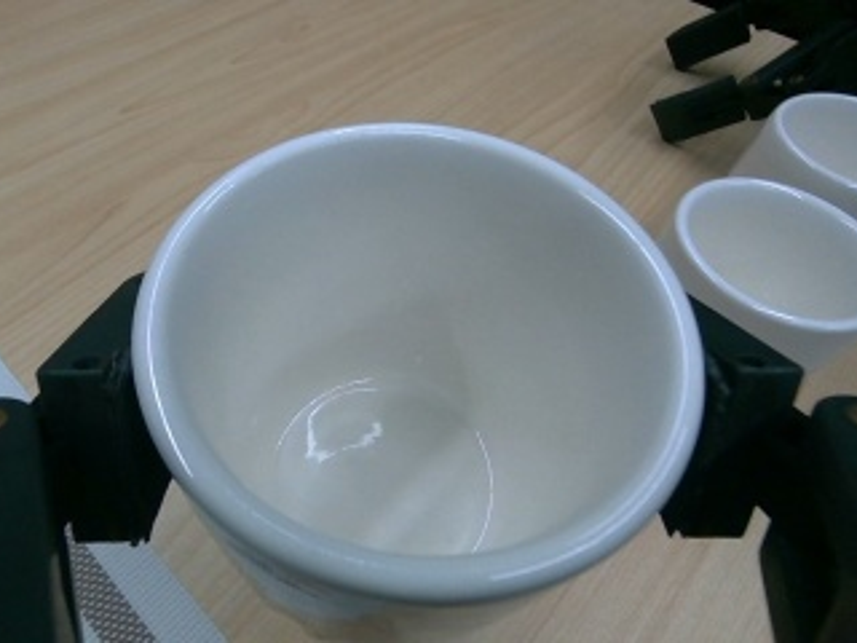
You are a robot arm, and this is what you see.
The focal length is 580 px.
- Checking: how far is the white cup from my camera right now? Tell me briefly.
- I'd say 123 mm.
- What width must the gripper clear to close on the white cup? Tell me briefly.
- Maybe 72 mm.
